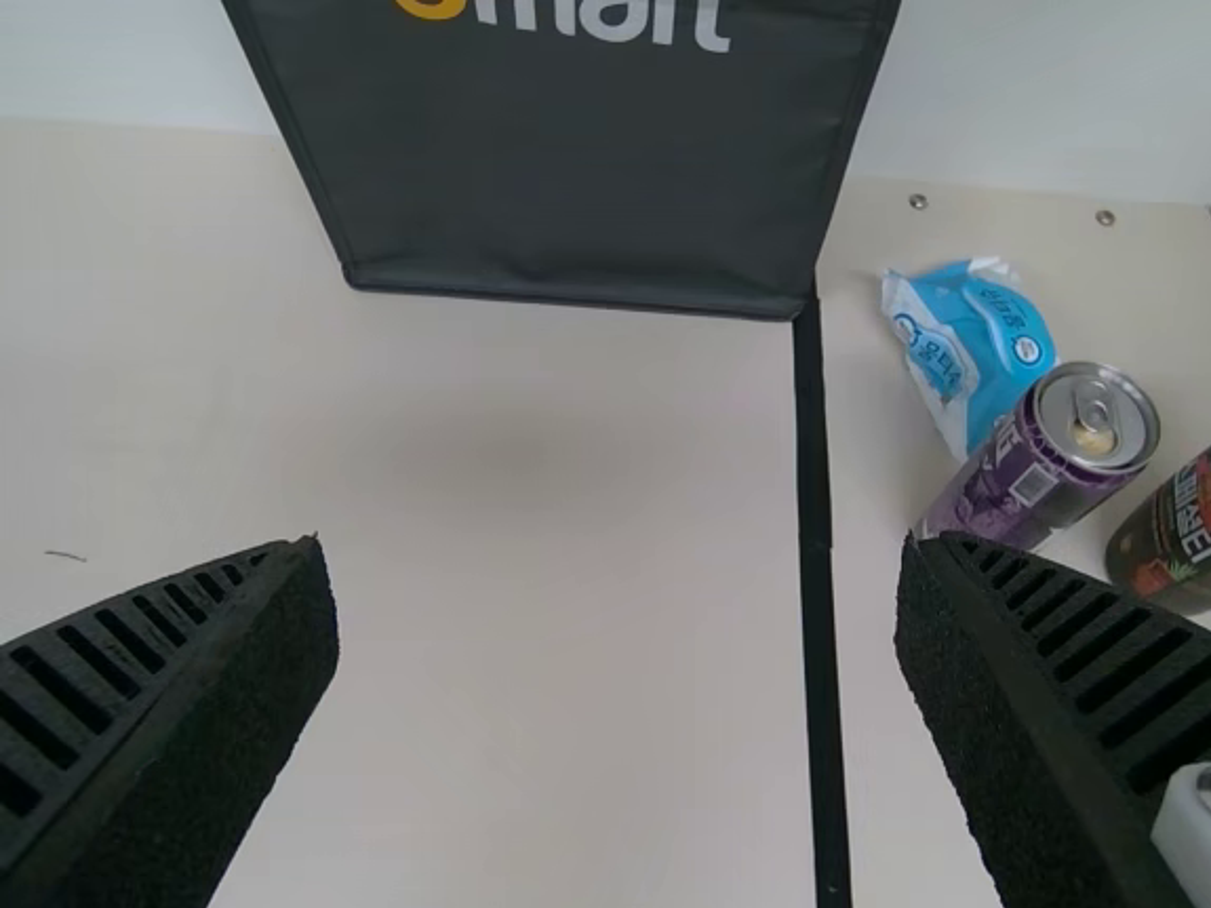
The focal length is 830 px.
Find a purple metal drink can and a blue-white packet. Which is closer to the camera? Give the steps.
Purple metal drink can: at (1079, 437), depth ≈ 33.9 cm
Blue-white packet: at (976, 338), depth ≈ 47.0 cm
Compare the depths: 33.9 < 47.0
Closer to the camera: purple metal drink can
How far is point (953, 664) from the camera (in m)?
0.094
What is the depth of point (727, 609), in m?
0.453
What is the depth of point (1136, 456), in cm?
33.6
